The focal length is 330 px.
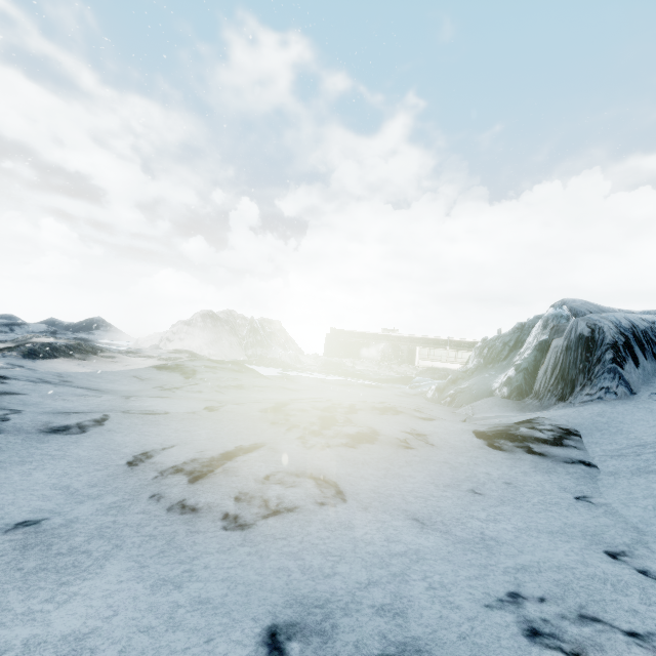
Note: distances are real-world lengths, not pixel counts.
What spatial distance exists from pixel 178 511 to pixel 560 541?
317 cm

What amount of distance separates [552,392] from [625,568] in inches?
307

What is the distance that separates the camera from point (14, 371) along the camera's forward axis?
28.7 ft

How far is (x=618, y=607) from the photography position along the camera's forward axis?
6.44ft

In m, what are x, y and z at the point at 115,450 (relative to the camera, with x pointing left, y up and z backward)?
(2.62, -1.51, -4.04)

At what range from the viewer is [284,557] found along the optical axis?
2207 mm

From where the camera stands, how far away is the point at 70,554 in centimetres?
210

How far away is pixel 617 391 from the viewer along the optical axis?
7293 millimetres

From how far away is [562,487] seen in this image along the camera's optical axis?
13.0 feet

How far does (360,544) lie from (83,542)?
1903 mm

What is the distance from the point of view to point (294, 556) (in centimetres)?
223

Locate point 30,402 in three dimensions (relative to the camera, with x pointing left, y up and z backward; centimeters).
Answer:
(503, -125, -554)

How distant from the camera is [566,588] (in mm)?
2111

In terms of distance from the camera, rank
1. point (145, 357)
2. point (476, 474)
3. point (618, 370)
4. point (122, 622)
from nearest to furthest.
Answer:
point (122, 622) < point (476, 474) < point (618, 370) < point (145, 357)

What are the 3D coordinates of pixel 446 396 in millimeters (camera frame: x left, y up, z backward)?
(-4771, -2747, -13219)

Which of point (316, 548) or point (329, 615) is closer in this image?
point (329, 615)

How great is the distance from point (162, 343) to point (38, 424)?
102ft

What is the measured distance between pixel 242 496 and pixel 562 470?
427 cm

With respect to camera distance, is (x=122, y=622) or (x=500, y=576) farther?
(x=500, y=576)

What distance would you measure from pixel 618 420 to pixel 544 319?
6.74m

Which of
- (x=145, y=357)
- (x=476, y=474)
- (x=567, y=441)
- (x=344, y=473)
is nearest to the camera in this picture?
(x=344, y=473)

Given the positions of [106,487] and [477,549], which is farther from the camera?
[106,487]

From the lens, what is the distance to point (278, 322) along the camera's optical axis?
158ft
